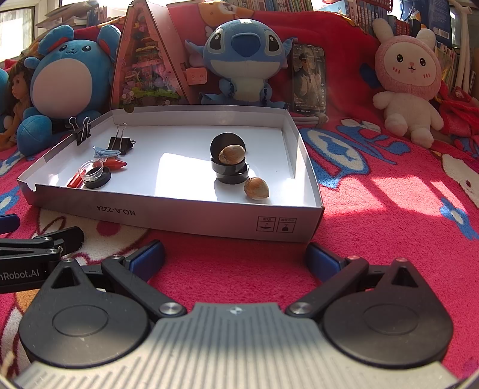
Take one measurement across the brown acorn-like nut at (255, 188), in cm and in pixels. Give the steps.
Physical span ~ 2.1 cm
Edge pixels: (244, 188), (268, 188)
Span in the image = 268 - 244 = 24 px
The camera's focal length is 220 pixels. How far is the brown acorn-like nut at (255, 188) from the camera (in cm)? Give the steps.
Distance from the camera = focal length * physical span / span in the image = 220 * 2.1 / 24 = 19.2 cm
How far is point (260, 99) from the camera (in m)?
0.37
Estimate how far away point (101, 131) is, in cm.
30.7
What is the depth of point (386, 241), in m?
0.15
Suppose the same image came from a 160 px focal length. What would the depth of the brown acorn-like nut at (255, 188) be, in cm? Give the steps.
Distance from the camera = focal length * physical span / span in the image = 160 * 2.1 / 24 = 14.0 cm
